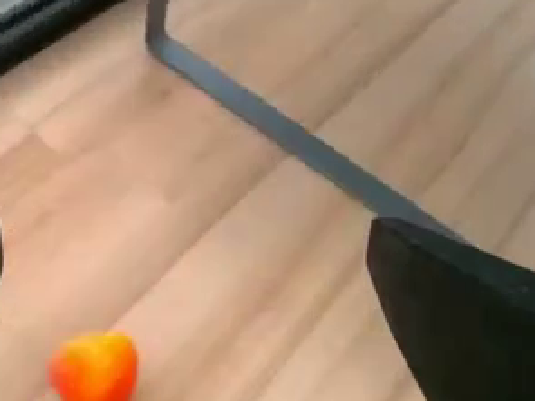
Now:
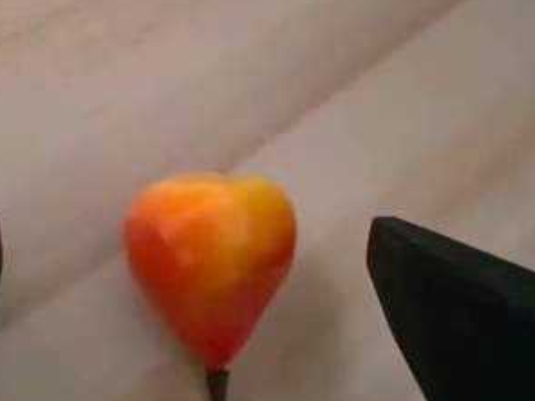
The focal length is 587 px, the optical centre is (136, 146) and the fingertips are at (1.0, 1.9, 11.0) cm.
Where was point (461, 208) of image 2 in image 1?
[229, 342]
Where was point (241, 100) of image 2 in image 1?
[114, 284]
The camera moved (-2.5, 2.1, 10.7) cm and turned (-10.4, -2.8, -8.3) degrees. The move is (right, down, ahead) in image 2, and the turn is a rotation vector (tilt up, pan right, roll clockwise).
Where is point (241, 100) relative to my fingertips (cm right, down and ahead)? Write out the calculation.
Match in image 1: (114, 284)
Lens distortion: small
With the camera's turn undone = (114, 284) rotated by (10.4, 2.8, 8.3) degrees = (131, 173)
Disparity in x = 131 − 241 = -110 px
Pixels from centre = 131 − 136 = -5 px
Depth = (focal length × move right − pixels from centre × move ahead) ÷ disparity = (587 × (-2.5) − (-5) × 10.7) ÷ (-110) = (-1467.5 − (-53.5)) ÷ (-110) = -1414 ÷ (-110) = 12.9 cm
Right of the camera = (x − centre x) × depth ÷ focal length = (241 − 136) × 12.9 ÷ 587 = 2.3 cm
Down from the camera = (y − centre y) × depth ÷ focal length = (100 − 146) × 12.9 ÷ 587 = -1.0 cm
From the fingertips = (right, down, depth) − fingertips = (2.3, -1.0, 12.9) − (1.0, 1.9, 11.0) = (1.3, -2.9, 1.9) cm
Between the fingers? no
